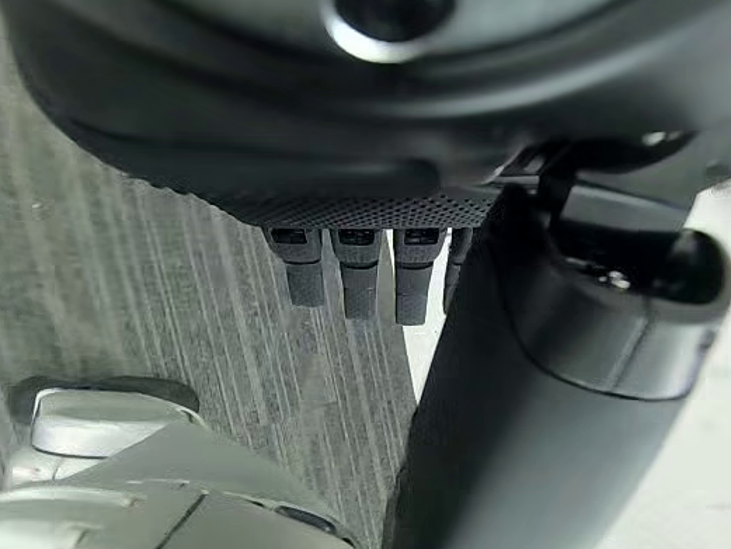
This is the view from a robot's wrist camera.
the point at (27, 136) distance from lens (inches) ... 19.0
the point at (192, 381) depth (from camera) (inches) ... 21.2
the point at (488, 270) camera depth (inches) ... 2.4
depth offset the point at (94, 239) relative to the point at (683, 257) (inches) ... 17.6
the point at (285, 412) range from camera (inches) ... 23.3
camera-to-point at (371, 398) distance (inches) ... 26.0
